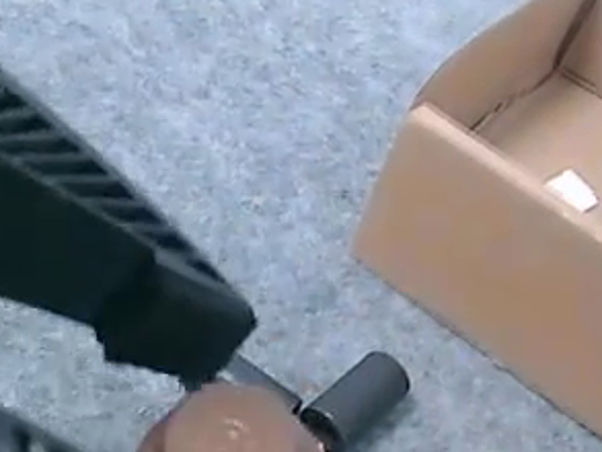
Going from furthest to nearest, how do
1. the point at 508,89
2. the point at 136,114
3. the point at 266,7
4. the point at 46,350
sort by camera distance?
the point at 266,7 > the point at 508,89 > the point at 136,114 > the point at 46,350

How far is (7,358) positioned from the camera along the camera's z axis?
0.887 ft

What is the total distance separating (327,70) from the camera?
407 mm

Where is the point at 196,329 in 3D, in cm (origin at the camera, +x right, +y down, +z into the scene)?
(-1.2, 1.2, 10.5)

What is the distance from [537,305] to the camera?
29.6 centimetres

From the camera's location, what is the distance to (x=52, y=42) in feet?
1.22

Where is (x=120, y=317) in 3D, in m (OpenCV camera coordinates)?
(-0.021, 0.010, 0.105)

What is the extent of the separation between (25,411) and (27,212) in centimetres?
17.9

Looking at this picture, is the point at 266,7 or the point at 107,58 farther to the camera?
the point at 266,7

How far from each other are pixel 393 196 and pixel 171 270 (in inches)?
8.53

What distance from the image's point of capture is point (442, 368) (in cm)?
31.1

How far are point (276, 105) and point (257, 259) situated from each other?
84 mm

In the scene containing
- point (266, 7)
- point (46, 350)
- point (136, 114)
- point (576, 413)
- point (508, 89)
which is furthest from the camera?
point (266, 7)

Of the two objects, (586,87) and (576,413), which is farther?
(586,87)

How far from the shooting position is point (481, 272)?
0.998 ft

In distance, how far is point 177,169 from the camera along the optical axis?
34.3cm

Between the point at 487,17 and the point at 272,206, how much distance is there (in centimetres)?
19.0

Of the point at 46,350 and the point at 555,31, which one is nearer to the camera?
the point at 46,350

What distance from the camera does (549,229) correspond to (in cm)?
28.0

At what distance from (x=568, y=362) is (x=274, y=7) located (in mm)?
216

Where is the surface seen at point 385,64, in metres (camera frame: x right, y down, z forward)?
(0.037, -0.071, 0.421)

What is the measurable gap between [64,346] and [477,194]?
0.14m

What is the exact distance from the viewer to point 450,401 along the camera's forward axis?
0.30 m
